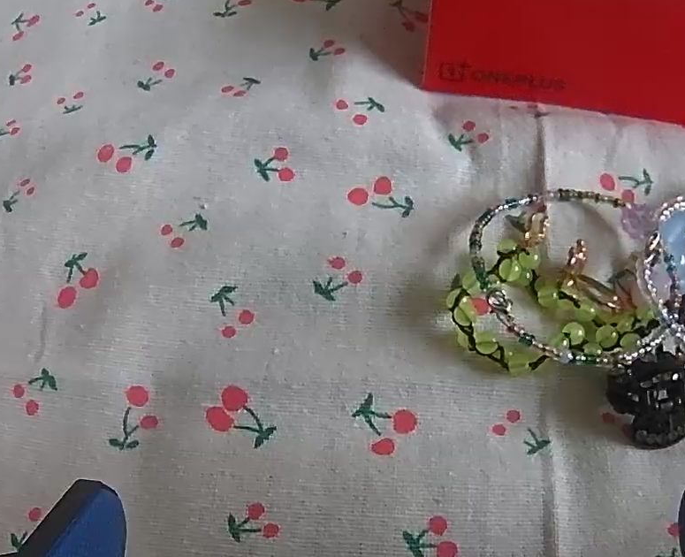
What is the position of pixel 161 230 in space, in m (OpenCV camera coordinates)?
(-0.054, -0.014, 0.187)

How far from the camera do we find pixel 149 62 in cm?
21.7

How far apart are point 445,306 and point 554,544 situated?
0.224 feet

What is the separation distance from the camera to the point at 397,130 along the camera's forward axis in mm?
197

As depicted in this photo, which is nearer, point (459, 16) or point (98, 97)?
point (459, 16)

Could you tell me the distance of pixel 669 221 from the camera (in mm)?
182

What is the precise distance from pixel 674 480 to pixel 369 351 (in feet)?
0.279

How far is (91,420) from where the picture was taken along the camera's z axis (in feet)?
0.528

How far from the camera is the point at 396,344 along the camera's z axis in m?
0.167

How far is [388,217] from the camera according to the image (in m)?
0.186

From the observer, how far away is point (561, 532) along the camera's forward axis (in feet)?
0.448

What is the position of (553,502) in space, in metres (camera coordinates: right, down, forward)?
(0.049, 0.053, 0.141)

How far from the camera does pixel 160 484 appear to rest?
151 mm

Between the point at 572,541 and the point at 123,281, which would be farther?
the point at 123,281

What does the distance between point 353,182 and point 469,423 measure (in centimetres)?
7.9

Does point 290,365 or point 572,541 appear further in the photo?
point 290,365

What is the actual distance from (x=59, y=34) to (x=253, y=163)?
0.370ft
